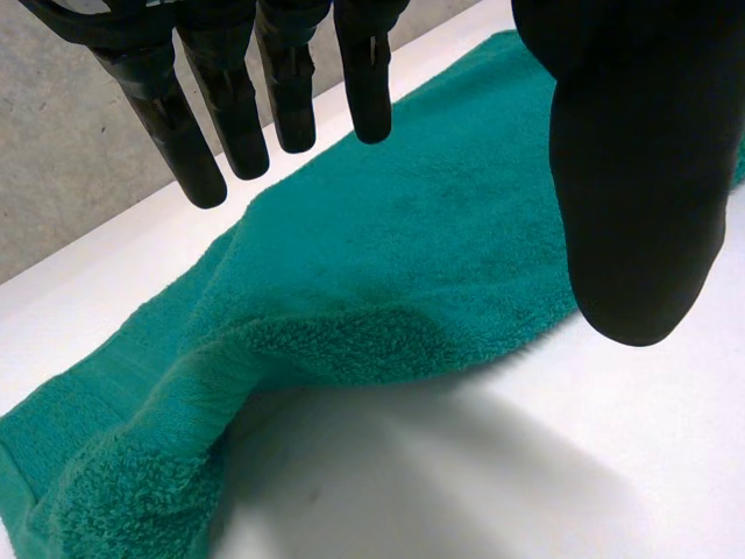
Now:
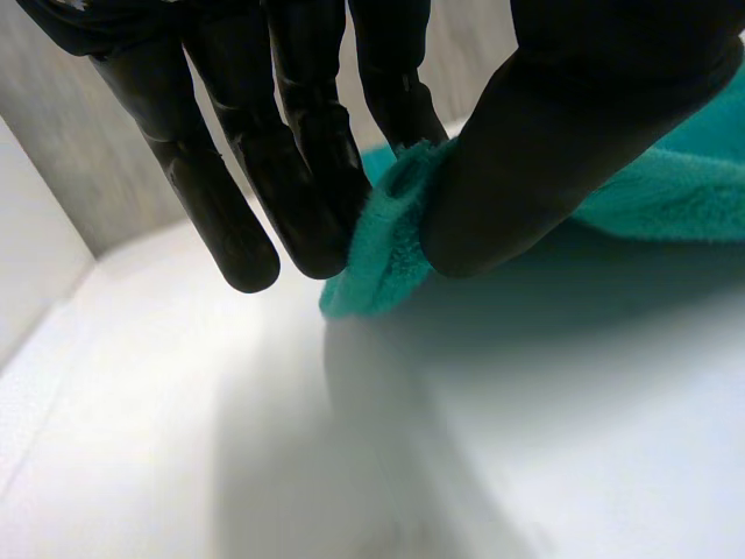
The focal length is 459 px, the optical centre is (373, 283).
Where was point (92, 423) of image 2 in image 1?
out of view
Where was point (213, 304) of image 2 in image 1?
[29, 371]
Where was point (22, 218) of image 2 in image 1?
out of view
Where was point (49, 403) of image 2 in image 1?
out of view
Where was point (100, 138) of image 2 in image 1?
out of view
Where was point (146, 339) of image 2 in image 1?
out of view
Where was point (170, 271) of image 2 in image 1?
out of view
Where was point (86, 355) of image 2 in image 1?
out of view
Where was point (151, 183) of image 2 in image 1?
out of view
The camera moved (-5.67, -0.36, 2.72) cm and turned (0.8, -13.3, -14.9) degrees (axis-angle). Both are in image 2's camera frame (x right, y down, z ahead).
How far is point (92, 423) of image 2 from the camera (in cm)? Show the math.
Same point in image 1: out of view, so can't triangulate
Depth ~ 28.0 cm
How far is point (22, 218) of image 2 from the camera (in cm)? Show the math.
Same point in image 1: out of view, so can't triangulate
Depth ~ 48.6 cm
